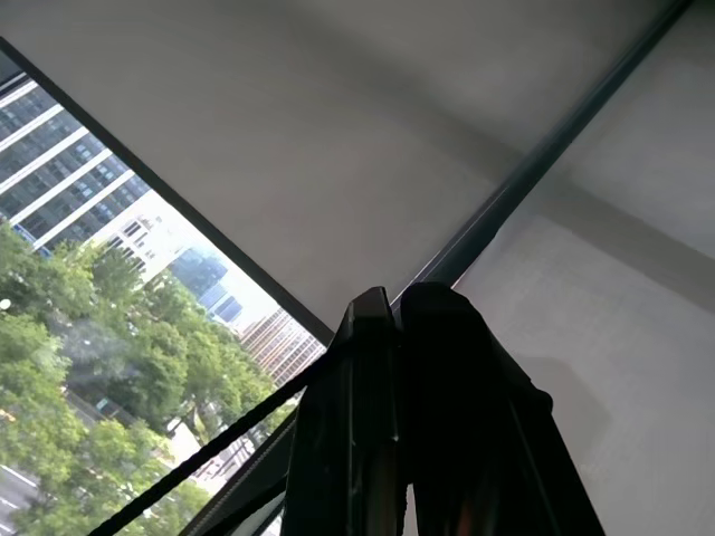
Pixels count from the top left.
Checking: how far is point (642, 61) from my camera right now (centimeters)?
Around 78.3 cm.

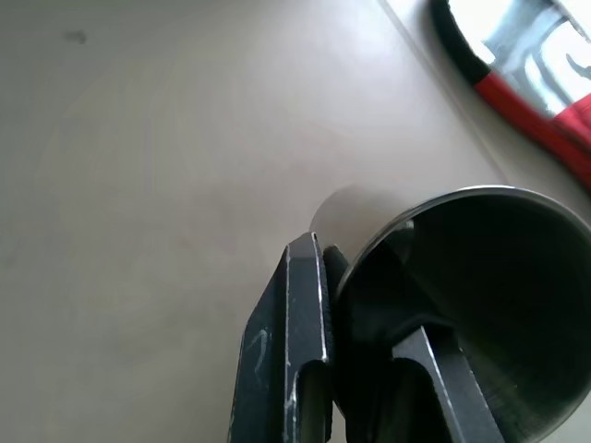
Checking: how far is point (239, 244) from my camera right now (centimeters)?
Around 16.9 cm.

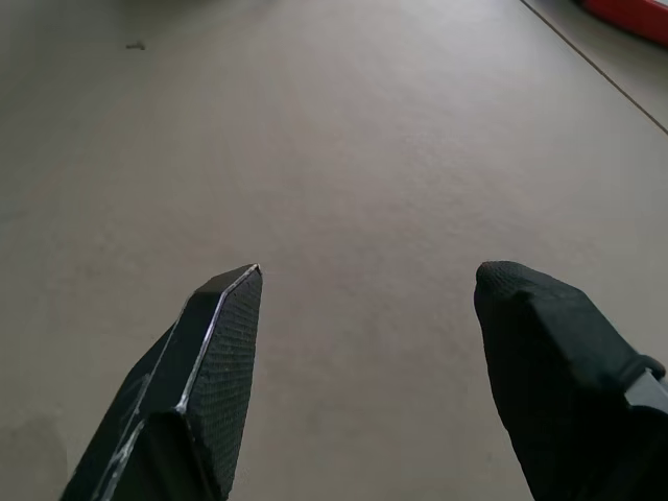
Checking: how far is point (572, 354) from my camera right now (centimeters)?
Around 6.0 cm.

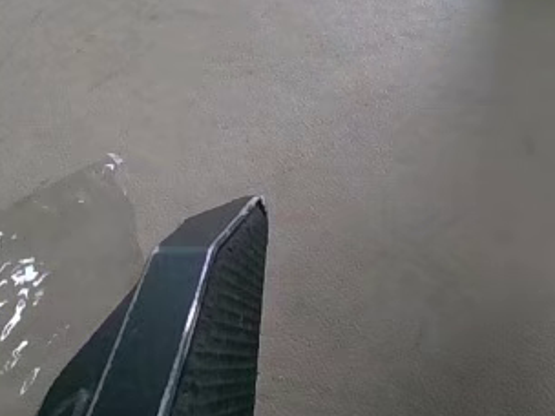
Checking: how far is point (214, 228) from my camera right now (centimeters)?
Around 8.8 cm.

